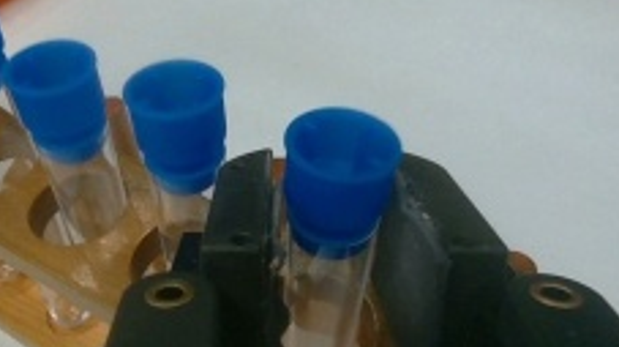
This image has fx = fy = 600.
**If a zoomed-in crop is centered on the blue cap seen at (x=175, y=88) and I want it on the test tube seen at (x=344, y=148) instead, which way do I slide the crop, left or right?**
right

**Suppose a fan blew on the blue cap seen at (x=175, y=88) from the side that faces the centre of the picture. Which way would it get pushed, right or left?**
left

